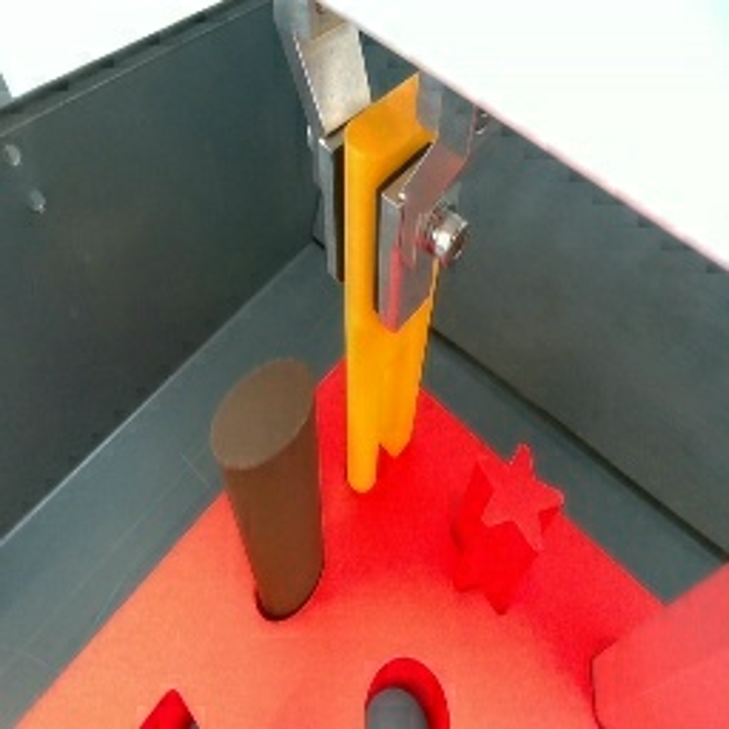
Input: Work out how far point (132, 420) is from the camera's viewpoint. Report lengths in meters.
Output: 0.301
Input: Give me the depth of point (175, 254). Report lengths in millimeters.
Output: 296
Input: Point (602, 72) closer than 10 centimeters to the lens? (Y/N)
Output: Y
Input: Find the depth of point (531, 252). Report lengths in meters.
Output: 0.305
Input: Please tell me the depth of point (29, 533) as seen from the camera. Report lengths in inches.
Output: 10.3
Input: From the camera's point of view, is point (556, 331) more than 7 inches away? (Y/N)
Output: Y
